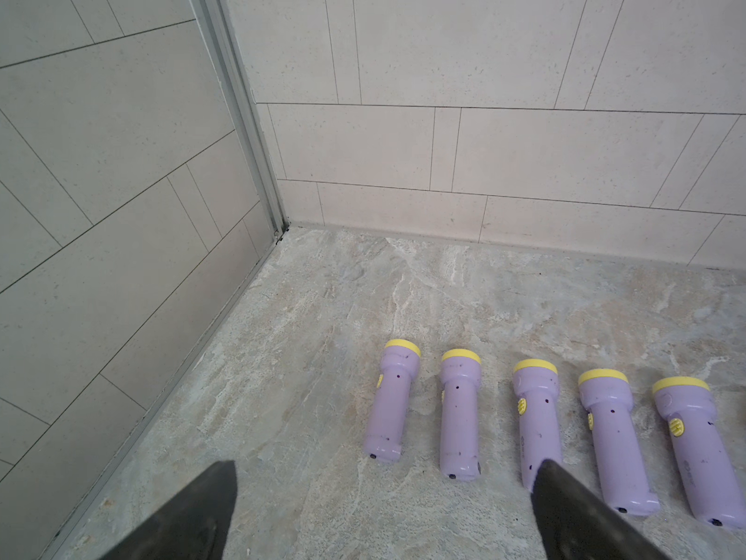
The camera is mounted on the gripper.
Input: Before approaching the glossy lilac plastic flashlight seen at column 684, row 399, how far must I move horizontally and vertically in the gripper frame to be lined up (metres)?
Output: Right: 0.302 meters, down: 0.142 meters
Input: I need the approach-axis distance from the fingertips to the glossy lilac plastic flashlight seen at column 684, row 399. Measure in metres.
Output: ~0.173 meters
